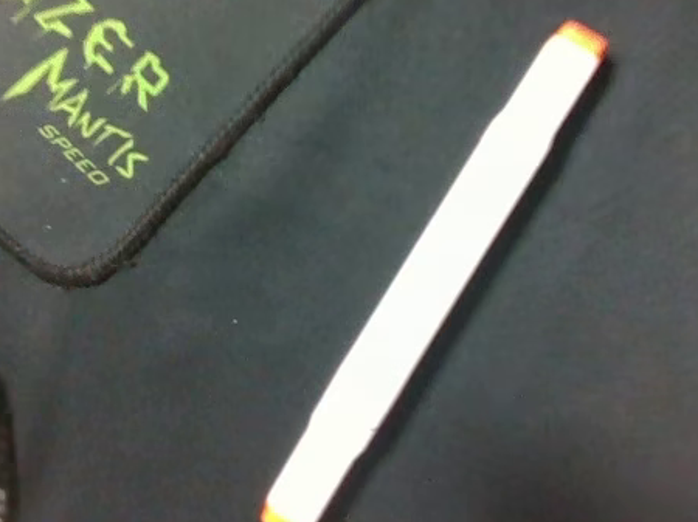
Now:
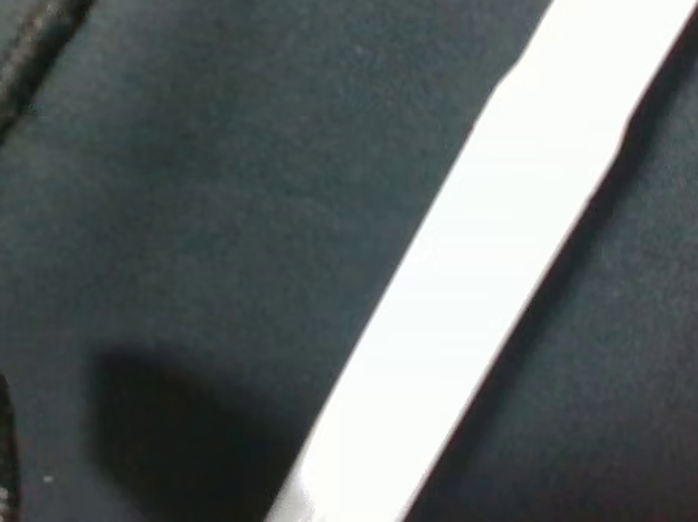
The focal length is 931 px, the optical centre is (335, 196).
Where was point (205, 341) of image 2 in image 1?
[331, 248]
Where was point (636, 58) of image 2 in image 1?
[556, 105]
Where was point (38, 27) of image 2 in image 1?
[272, 78]
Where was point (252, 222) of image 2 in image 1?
[364, 184]
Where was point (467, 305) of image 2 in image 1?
[472, 217]
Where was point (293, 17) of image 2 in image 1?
[398, 84]
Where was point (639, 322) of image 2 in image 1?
[557, 251]
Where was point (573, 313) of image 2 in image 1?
[524, 243]
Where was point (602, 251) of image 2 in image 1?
[540, 211]
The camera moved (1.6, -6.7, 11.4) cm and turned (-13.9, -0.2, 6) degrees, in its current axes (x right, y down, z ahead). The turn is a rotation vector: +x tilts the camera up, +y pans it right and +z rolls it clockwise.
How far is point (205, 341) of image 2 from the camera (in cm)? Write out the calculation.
In image 1: (331, 248)
Lens distortion: small
Without the rotation = (331, 248) rotated by (13.9, 0.2, -6) degrees = (328, 20)
Shift in y = 20 - 341 = -321 px
Pixels from centre = 20 - 196 = -176 px
Depth = (focal length * move down - pixels from centre * move ahead) / shift = (931 * (-6.7) - (-176) * 11.4) / (-321) = (-6237.7 - (-2006.4)) / (-321) = -4231.3 / (-321) = 13.2 cm
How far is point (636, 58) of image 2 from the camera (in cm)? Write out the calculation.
In image 1: (556, 105)
Lens distortion: small
Without the rotation = (556, 105) rotated by (13.9, 0.2, -6) degrees = (549, -158)
Shift in y = -158 - 58 = -216 px
Pixels from centre = -158 - 196 = -354 px
Depth = (focal length * move down - pixels from centre * move ahead) / shift = (931 * (-6.7) - (-354) * 11.4) / (-216) = (-6237.7 - (-4035.6)) / (-216) = -2202.1 / (-216) = 10.2 cm
